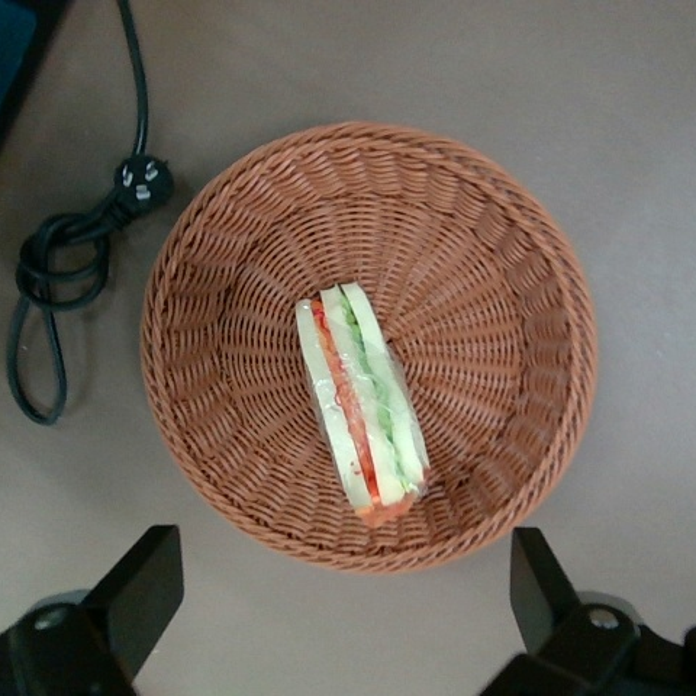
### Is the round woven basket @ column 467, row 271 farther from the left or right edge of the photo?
left

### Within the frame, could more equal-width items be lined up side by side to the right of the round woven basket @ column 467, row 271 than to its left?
no

